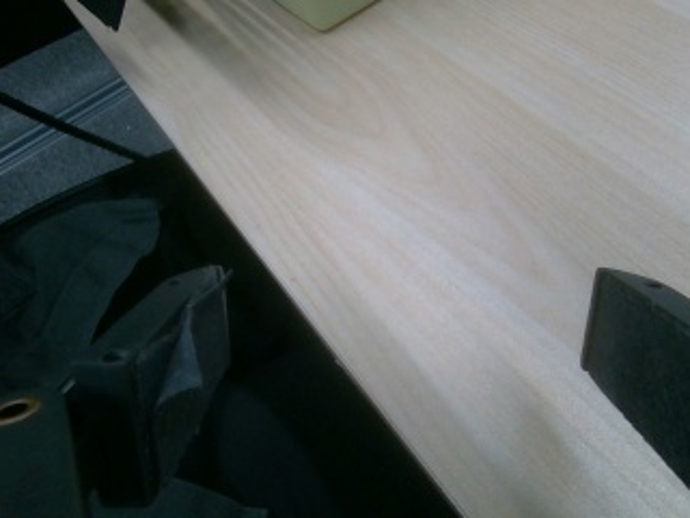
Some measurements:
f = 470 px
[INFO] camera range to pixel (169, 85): 8.4 in
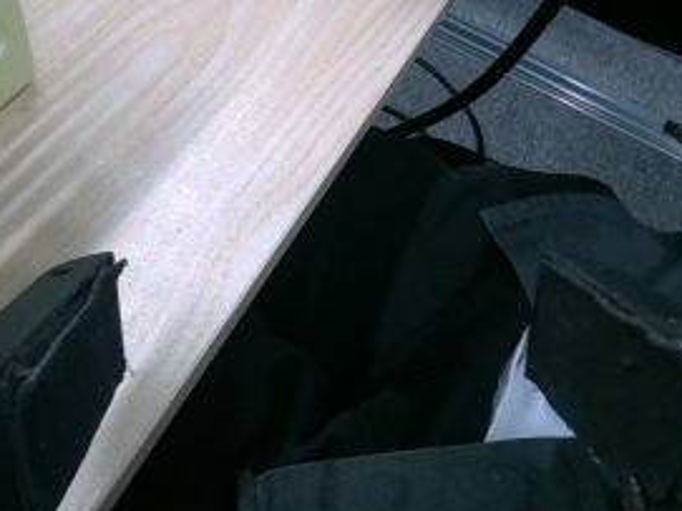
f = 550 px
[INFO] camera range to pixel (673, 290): 10.9 in
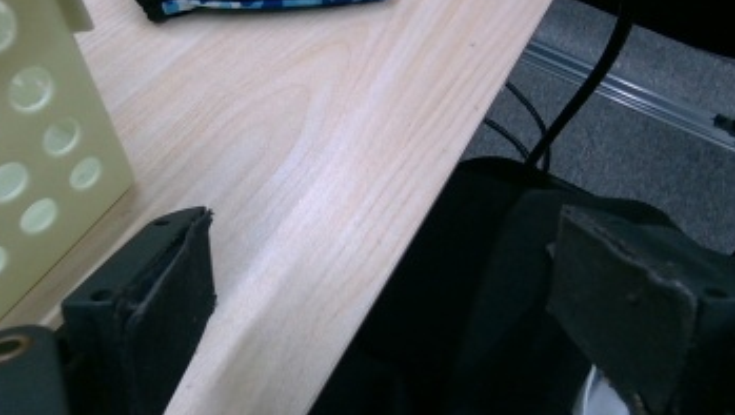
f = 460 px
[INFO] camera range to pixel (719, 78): 48.9 in
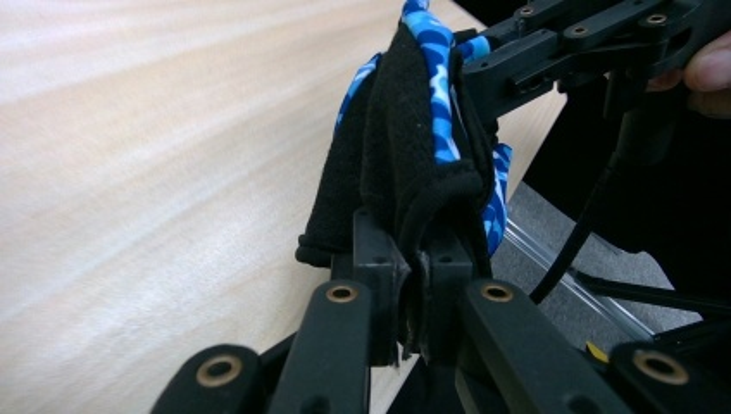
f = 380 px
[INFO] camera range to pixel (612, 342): 44.8 in
